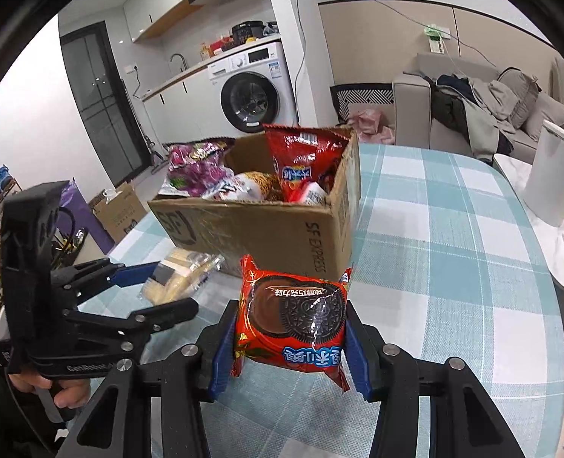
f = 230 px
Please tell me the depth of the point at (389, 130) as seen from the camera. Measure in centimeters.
about 150.4 centimeters

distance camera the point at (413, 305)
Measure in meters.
about 0.174 meters

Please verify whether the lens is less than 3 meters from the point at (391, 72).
yes

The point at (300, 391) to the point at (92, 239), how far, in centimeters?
about 139.3 centimeters

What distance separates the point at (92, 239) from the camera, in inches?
about 39.1 inches

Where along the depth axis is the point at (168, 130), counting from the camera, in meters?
about 2.161 meters

